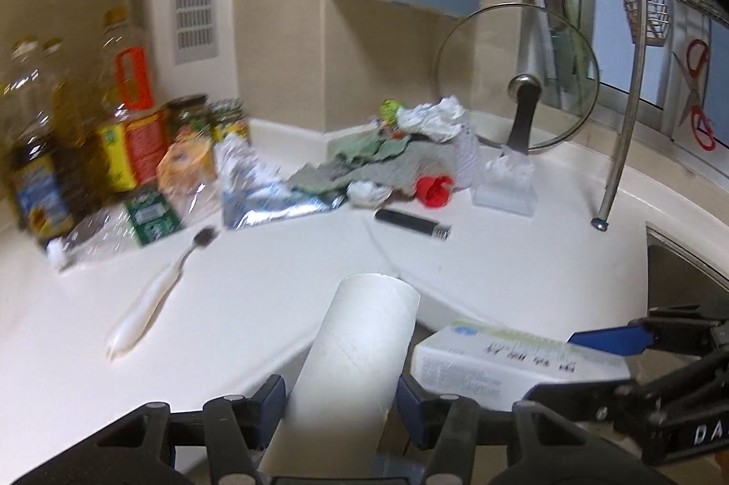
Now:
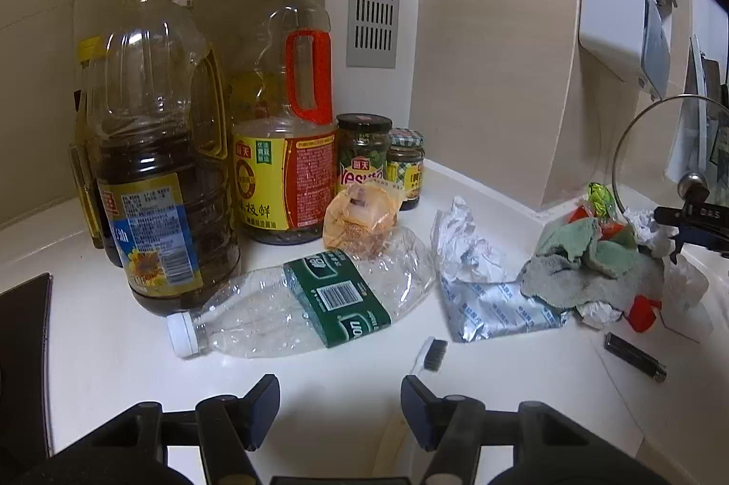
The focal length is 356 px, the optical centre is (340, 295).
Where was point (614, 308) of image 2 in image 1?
[380, 184]
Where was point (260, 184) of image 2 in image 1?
[112, 159]
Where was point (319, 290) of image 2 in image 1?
[139, 213]
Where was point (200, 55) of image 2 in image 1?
[60, 84]
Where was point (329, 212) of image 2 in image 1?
[159, 168]
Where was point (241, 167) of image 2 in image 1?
[100, 152]
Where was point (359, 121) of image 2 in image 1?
[181, 101]
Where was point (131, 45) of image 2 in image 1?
[20, 87]
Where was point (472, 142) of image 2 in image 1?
[275, 96]
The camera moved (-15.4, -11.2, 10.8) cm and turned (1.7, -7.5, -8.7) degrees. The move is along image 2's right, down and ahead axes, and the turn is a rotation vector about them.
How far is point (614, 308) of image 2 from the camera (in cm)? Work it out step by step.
In image 1: (380, 184)
Lens distortion: too large to triangulate
Depth by eye: about 26.5 cm
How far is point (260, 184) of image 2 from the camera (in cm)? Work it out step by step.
In image 1: (112, 159)
Lens distortion: too large to triangulate
Depth by eye: about 32.8 cm
